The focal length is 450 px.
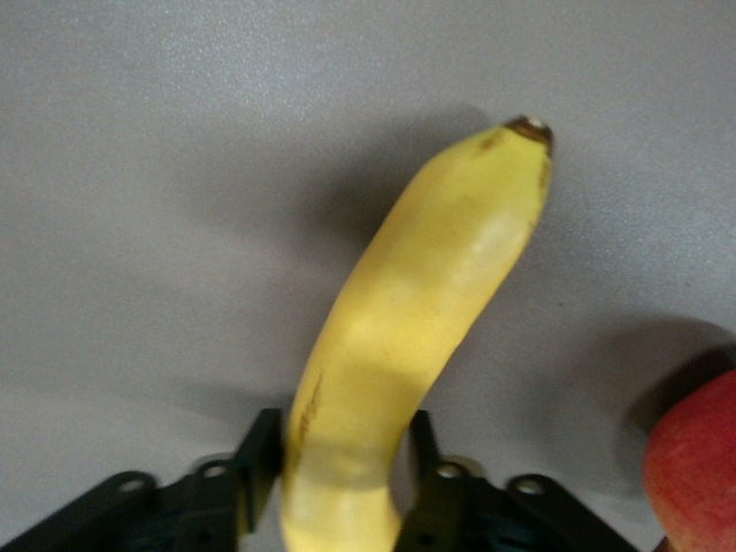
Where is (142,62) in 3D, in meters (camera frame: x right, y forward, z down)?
(-0.069, 0.132, -0.065)

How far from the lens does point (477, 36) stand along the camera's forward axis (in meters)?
0.131

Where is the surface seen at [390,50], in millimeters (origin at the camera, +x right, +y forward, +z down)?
(6, 132, -69)

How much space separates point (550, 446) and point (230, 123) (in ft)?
0.541

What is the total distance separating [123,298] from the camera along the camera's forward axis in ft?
0.508

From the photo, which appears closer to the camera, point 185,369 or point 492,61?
point 492,61

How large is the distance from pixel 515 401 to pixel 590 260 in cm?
5.9

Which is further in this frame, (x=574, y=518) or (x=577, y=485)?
(x=577, y=485)

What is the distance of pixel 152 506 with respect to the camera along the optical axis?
0.355 ft

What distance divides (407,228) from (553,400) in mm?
98

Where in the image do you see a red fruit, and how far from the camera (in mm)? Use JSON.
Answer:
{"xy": [695, 472], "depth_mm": 134}

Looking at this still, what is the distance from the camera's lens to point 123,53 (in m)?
0.132

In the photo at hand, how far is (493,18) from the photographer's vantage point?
0.130m

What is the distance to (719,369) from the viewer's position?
0.538ft

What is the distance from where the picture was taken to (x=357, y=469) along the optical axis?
5.16 inches

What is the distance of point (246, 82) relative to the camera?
5.29 inches

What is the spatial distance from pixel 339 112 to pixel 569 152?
0.074m

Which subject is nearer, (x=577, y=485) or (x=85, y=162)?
(x=85, y=162)

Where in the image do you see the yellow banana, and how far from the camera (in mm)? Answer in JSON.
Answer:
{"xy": [401, 345], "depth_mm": 120}
